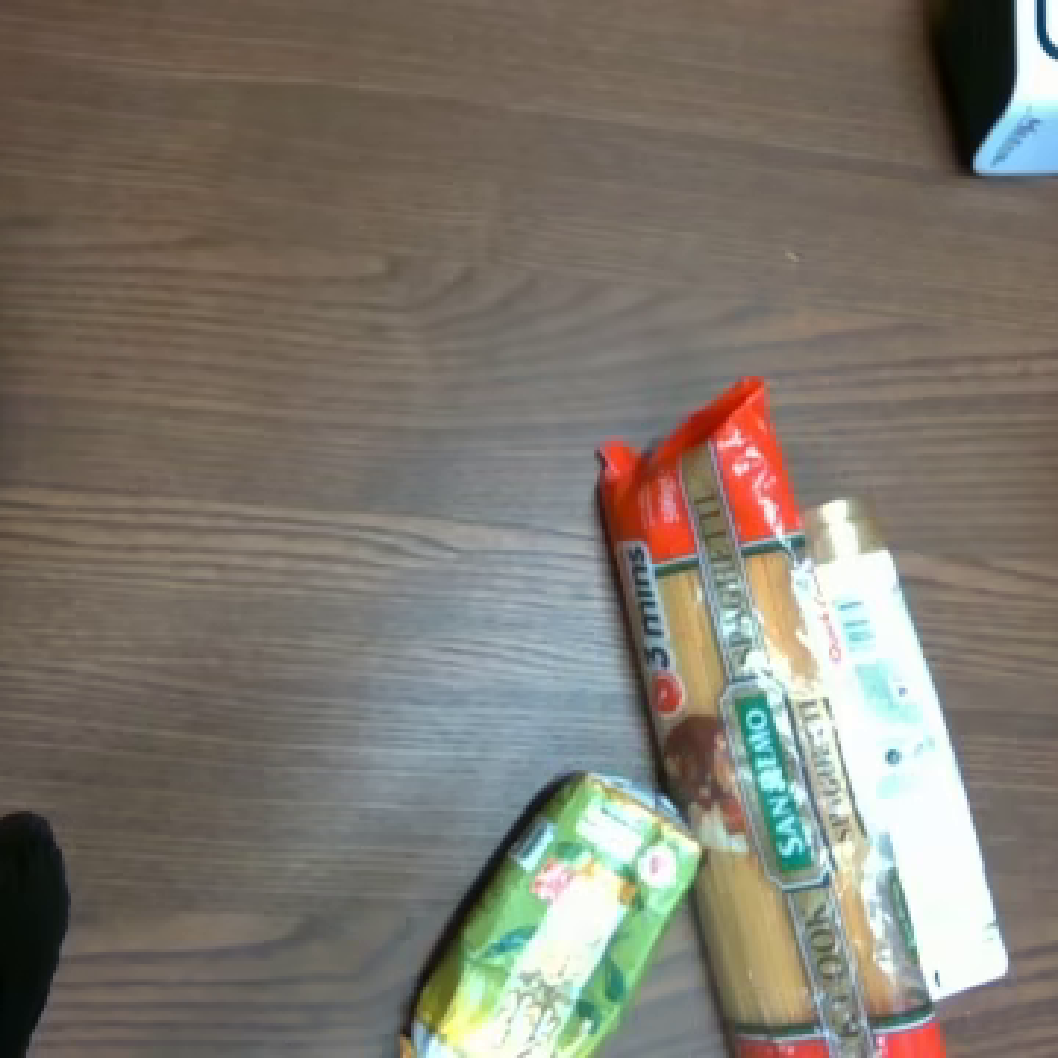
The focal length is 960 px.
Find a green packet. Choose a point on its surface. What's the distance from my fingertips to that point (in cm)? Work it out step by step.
Where the fingertips would meet: at (539, 869), depth ≈ 9.5 cm
Green packet: at (542, 965), depth ≈ 35.2 cm
Ahead = object depth − fingertip depth = 35.2 − 9.5 = 25.7 cm
Right of the fingertips ≈ -0.2 cm
Down from the fingertips ≈ 12.7 cm
Total distance = √(ahead² + right² + down²) = √(25.7² + (-0.2)² + 12.7²) = 28.7 cm
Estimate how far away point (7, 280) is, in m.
0.409
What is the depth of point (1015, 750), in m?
0.438
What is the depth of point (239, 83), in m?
0.450
